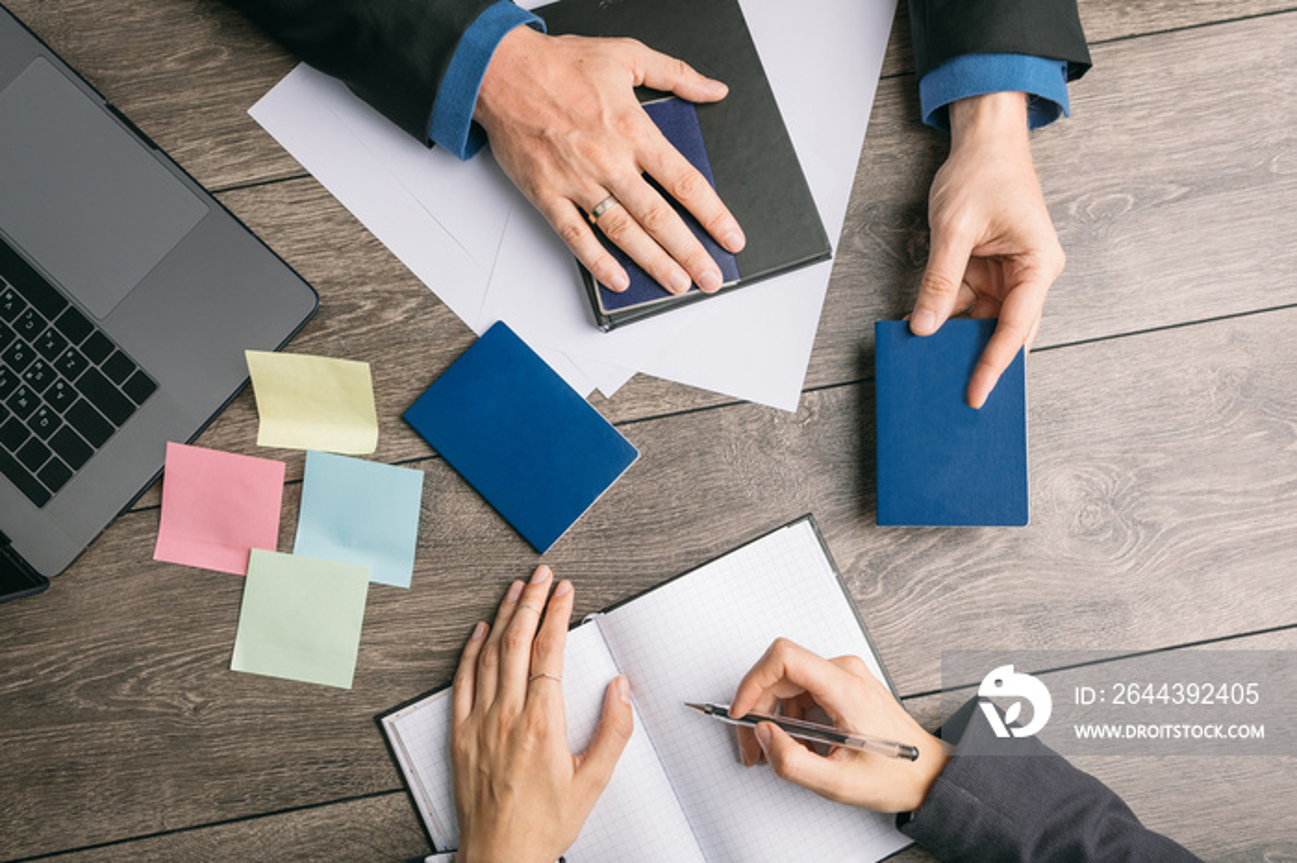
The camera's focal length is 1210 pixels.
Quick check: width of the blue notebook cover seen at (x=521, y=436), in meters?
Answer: 0.086
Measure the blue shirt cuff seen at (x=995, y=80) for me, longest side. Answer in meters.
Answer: 0.089
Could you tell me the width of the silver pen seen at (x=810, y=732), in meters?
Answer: 0.010
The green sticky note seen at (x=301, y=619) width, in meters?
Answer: 0.080
